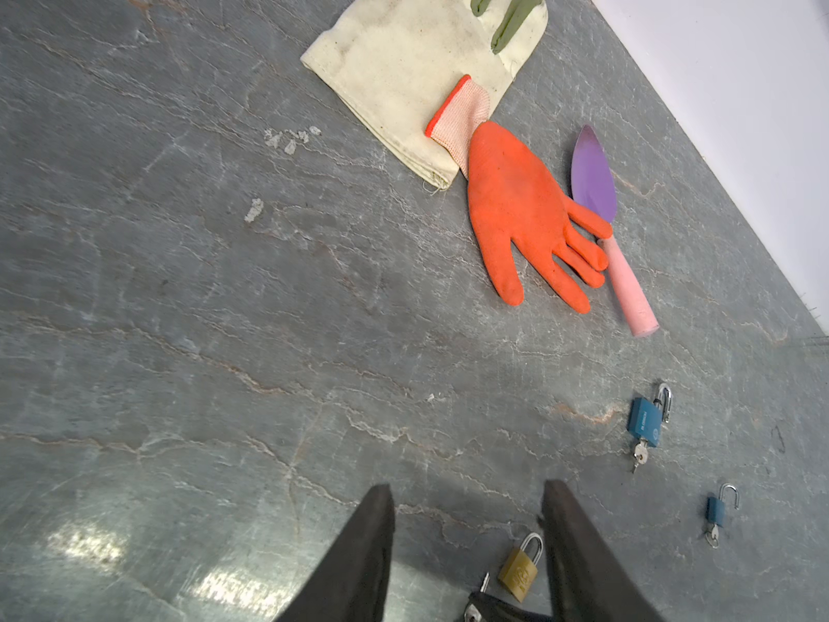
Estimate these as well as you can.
Prompt: Which direction, right or left, do you sweep the pink handle at pixel (637, 309) to get it closer to the gripper, as the camera sees it?
Response: Left

Prompt: With y measured downward from the top of the image, whose center has the higher y number, the small brass padlock at pixel (519, 571) or the pink handle at pixel (637, 309)?
Response: The small brass padlock

Prompt: Reading the photo right to left like a line of Arabic text, do you come to the pink handle at pixel (637, 309) after or before the photo's centre?
Response: Before

